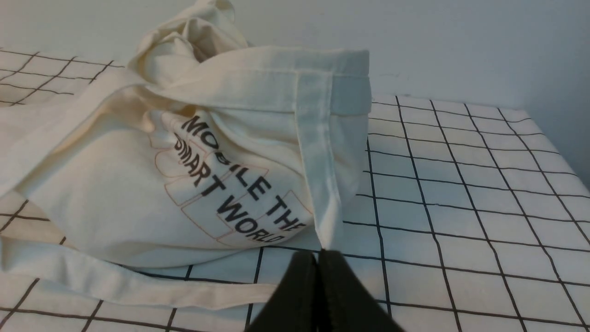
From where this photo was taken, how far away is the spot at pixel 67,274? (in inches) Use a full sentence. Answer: Measured from the camera, the spot at pixel 67,274 is 11.1 inches away.
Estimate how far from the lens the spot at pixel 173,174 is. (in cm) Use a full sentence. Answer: The estimated depth of the spot at pixel 173,174 from the camera is 26.4 centimeters.
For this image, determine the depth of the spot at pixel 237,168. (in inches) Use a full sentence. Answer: Measured from the camera, the spot at pixel 237,168 is 10.3 inches away.
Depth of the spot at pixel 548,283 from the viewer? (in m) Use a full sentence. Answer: Seen from the camera, the spot at pixel 548,283 lies at a depth of 0.323 meters.
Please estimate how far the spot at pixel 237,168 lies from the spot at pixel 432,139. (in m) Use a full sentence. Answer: Between the spot at pixel 237,168 and the spot at pixel 432,139, the distance is 0.291 meters.
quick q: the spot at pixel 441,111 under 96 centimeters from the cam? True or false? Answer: true
